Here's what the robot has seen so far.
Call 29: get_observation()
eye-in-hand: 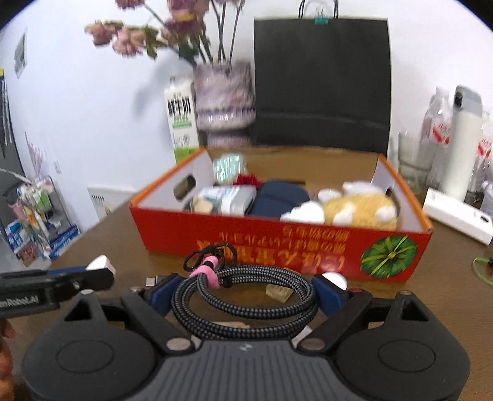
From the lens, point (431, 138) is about 13.4 in away.
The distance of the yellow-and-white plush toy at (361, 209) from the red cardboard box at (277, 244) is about 4.0 in.
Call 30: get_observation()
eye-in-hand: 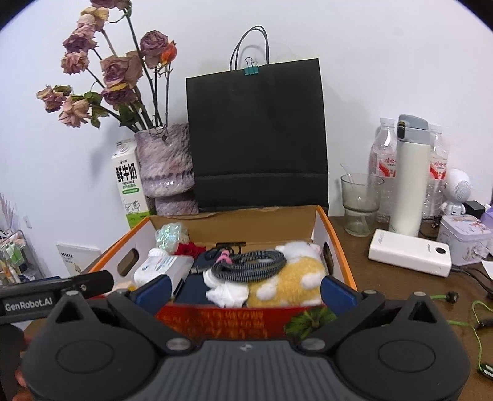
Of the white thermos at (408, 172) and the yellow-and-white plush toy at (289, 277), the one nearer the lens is the yellow-and-white plush toy.
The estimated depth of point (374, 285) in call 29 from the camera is 8.3 in.
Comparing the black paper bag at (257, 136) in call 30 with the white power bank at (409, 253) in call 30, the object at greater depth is the black paper bag.
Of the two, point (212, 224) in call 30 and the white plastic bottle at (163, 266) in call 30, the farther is point (212, 224) in call 30.
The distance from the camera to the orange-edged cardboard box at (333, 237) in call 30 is 11.3 in.
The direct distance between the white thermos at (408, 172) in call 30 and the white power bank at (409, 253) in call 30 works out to 5.2 in.
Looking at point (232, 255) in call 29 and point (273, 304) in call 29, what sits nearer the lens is point (273, 304) in call 29.
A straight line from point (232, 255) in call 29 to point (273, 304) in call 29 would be 2.7 in long.
